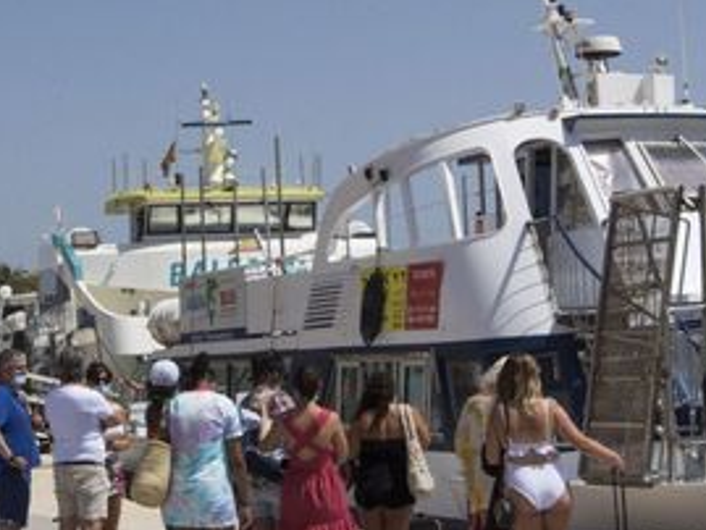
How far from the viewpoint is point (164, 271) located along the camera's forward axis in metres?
36.2

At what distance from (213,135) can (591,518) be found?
24.8 m

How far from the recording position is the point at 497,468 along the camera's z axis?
1122 cm

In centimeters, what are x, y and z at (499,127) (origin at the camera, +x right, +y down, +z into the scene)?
(127, -120, 1697)

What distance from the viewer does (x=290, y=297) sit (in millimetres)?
20949

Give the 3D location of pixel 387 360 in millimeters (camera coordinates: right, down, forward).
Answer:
(311, 882, 18066)

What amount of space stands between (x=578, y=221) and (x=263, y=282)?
6206 millimetres

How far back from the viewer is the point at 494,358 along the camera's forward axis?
641 inches

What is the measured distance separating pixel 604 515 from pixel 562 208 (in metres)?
2.71

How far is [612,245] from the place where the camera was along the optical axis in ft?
48.1

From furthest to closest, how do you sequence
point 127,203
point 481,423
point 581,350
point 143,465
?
point 127,203
point 581,350
point 481,423
point 143,465

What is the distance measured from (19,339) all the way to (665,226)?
118ft

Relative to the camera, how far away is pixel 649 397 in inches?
566

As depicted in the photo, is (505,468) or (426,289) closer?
(505,468)

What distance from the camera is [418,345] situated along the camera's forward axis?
57.2 feet

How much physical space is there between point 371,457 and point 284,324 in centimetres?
937

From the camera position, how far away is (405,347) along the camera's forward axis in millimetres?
17740

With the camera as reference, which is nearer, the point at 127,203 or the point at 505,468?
the point at 505,468

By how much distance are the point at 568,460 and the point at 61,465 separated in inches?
213

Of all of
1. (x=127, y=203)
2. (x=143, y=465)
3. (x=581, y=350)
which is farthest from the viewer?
(x=127, y=203)

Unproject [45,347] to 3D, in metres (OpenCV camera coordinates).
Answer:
(-7.50, 2.02, 47.34)

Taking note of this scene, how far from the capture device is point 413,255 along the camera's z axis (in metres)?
17.6
